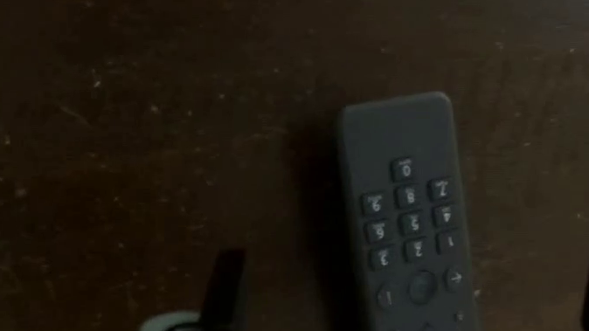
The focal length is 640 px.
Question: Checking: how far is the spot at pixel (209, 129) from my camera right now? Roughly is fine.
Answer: approx. 22 centimeters

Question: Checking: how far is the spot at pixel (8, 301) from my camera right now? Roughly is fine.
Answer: approx. 20 centimeters

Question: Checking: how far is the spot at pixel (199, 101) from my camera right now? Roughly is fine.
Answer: approx. 22 centimeters

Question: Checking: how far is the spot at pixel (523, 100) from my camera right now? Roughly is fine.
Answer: approx. 27 centimeters

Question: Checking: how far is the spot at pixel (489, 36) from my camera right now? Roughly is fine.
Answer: approx. 27 centimeters

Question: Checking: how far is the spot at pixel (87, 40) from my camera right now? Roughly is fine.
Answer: approx. 21 centimeters

